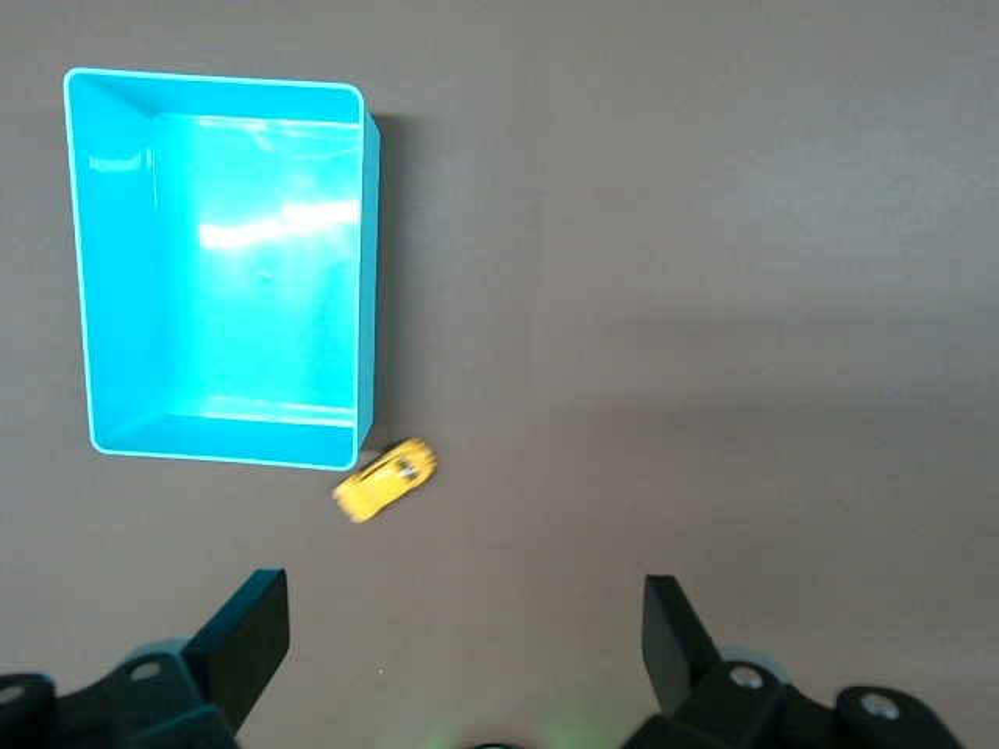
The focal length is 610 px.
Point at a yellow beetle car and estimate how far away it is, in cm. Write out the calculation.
Pixel: (408, 464)
Endpoints: (342, 508), (432, 448)
Size in the image = sqrt((432 - 342)**2 + (508 - 448)**2) = 108 px
Physical size ~ 11.2 cm
Depth = focal length * physical size / size in the image = 610 * 11.2 / 108 = 63.3 cm
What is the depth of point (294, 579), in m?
0.667
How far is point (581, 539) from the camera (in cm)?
64.9
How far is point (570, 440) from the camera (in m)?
0.627
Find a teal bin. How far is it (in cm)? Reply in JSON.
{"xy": [227, 191], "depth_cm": 58.4}
